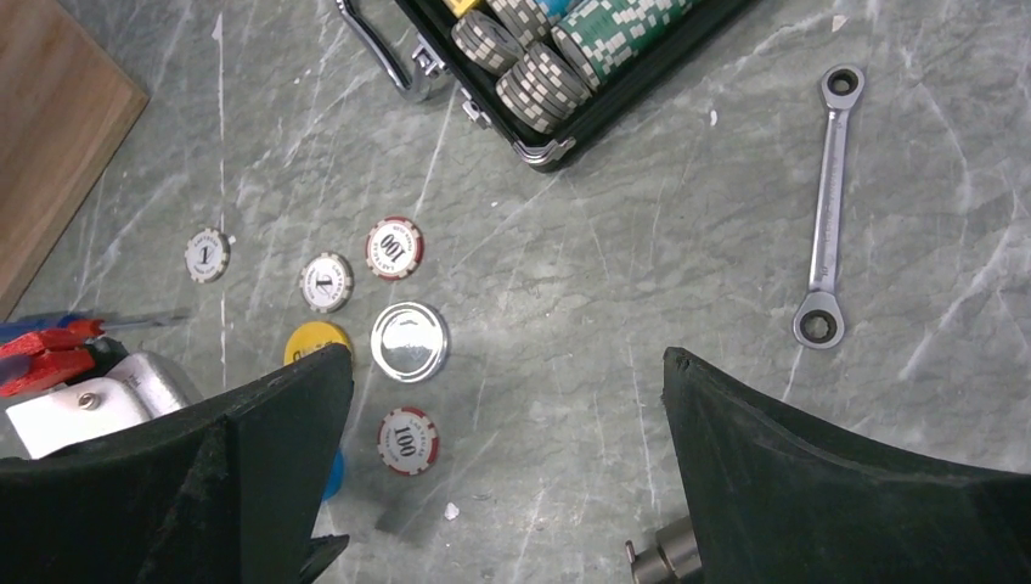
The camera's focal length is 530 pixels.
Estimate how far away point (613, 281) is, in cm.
28.9
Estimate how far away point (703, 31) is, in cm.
25.8
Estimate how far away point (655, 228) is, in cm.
28.4
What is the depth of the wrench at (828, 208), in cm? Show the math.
Real span: about 13.9 cm
Endpoints: (817, 348), (840, 66)
Apparent span = sqrt((840 - 817)^2 + (348 - 66)^2) = 283 px
Depth = focal length * real span / apparent span = 530 * 13.9 / 283 = 26.0 cm
